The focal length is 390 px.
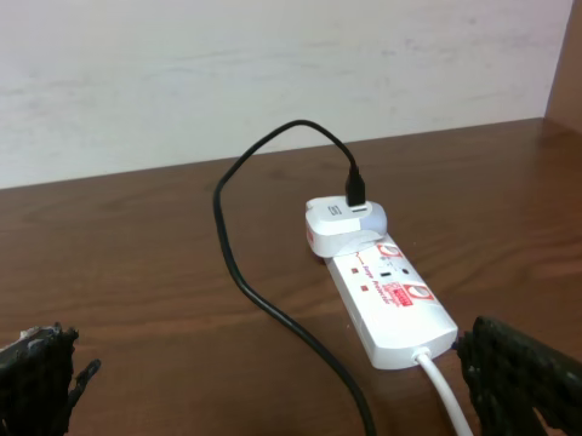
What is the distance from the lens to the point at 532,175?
20.10 inches

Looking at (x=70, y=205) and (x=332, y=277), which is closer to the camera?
(x=332, y=277)

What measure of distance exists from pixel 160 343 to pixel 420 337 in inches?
7.60

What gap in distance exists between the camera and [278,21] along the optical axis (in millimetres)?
532

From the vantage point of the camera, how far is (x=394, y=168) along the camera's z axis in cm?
54.6

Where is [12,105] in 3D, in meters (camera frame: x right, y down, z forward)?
(-0.387, -0.156, 0.513)

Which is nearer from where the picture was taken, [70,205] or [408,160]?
[70,205]

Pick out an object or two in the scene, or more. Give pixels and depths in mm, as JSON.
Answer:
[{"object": "white plug", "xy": [343, 224], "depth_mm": 345}, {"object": "socket", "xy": [389, 297], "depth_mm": 304}]

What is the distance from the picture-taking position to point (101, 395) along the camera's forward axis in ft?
0.871

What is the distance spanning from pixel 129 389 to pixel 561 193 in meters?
0.490

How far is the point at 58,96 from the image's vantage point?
0.520m

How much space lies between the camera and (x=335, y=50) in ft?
1.863

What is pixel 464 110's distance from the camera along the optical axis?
659mm

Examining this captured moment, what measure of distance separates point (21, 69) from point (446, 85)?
0.617 meters

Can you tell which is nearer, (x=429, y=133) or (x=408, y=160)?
(x=408, y=160)

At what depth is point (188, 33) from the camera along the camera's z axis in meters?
0.517

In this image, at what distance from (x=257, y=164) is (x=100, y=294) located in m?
0.304

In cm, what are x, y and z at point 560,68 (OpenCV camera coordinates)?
(41.9, -23.4, 64.3)
